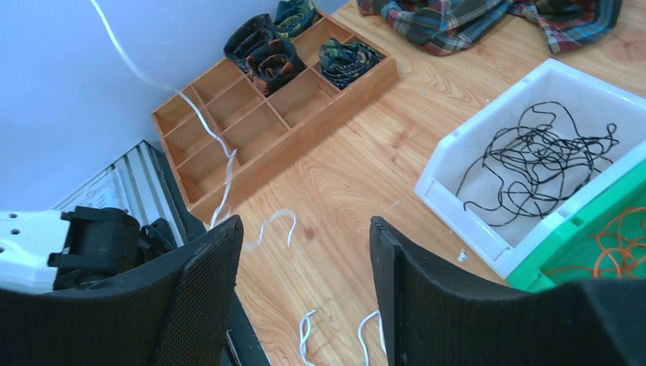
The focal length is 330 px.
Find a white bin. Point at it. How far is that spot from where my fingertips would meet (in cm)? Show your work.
Where the fingertips would meet: pixel (306, 224), depth ~ 14.9 cm
White bin: pixel (457, 206), depth ~ 31.3 cm
Forward = object depth - fingertip depth = 31.3 - 14.9 = 16.4 cm
Right of the fingertips ~ 13.8 cm
Down from the fingertips ~ 0.5 cm
Straight-line distance = sqrt(forward**2 + right**2 + down**2) = sqrt(16.4**2 + 13.8**2 + 0.5**2) = 21.4 cm
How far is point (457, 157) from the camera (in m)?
0.333
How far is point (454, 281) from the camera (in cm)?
7.5
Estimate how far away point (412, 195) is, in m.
0.384
